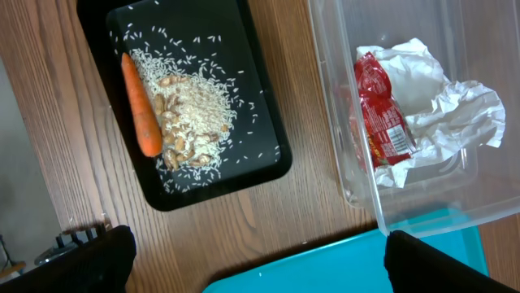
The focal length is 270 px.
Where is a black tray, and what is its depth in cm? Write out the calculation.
Location: (260, 81)
Edges: (113, 109), (263, 64)
Apparent size = √((263 − 113)² + (109 − 64)²) = 157 px
True size ≈ 19.4 cm
Distance = focal length × true size ÷ apparent size = 270 × 19.4 ÷ 157 = 33.4 cm
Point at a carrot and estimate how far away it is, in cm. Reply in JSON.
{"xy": [140, 106], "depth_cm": 32.3}
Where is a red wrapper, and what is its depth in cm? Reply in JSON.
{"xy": [382, 122], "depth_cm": 31.5}
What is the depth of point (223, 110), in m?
0.344
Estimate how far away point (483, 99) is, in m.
0.249
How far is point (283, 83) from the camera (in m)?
0.348
